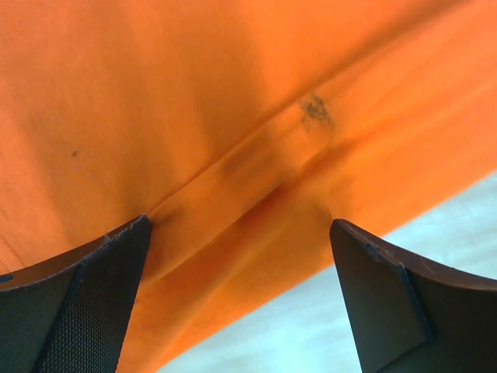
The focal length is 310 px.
the orange fabric at pixel (245, 123) ahead of fingertips along the approach axis: 0.033 m
sideways offset of the orange fabric at pixel (245, 123) from fingertips: 0.002 m right
